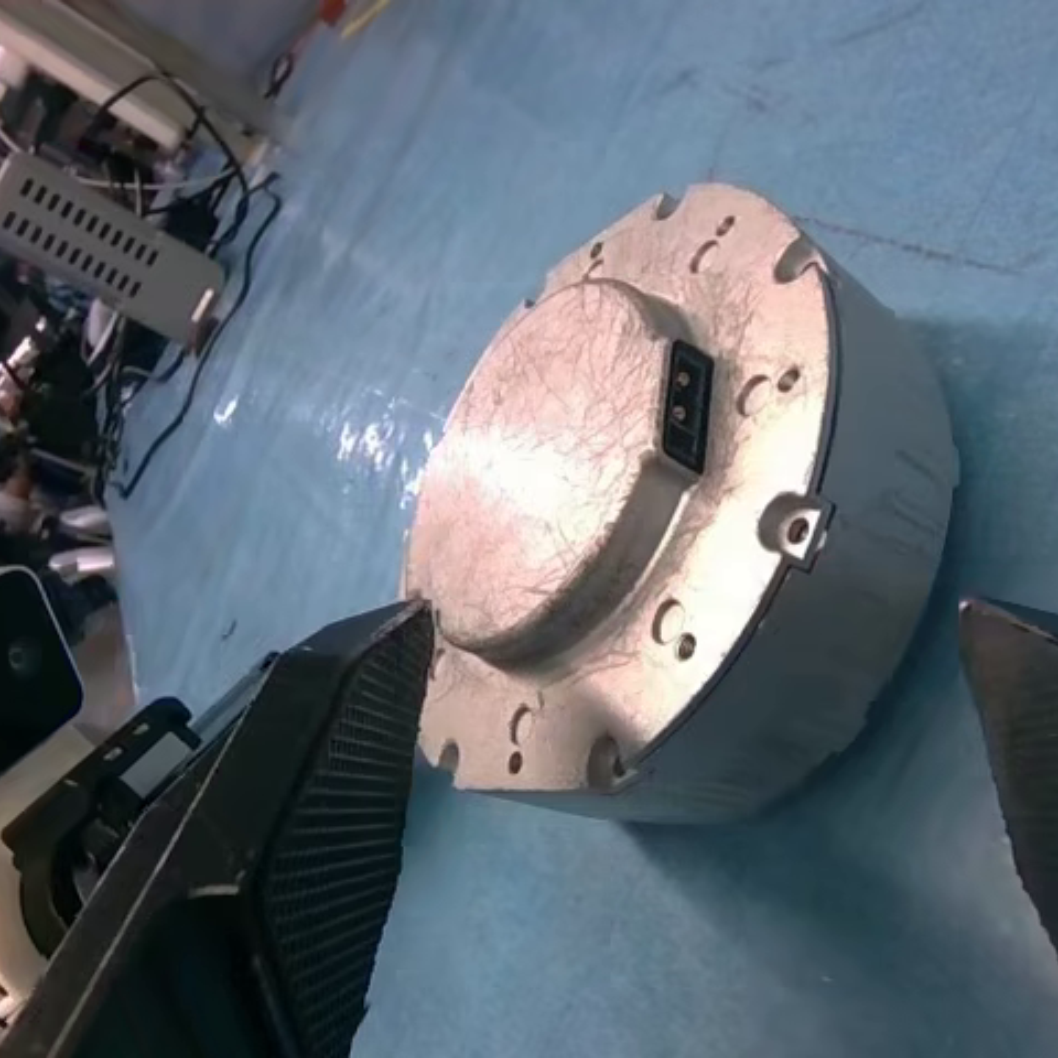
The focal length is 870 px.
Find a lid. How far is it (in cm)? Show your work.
Pixel: (583, 463)
Endpoints: (618, 817), (748, 193)
Size in pixels = √((748 - 618)² + (817 - 193)²) = 637 px
Physical size ≈ 8.5 cm
Distance = focal length · physical size / size in pixels = 870 · 8.5 / 637 = 11.6 cm
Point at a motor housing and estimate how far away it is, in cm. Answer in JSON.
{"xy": [827, 640], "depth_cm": 10.3}
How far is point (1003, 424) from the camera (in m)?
0.123
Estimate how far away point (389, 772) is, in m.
0.088
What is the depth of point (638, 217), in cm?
13.8
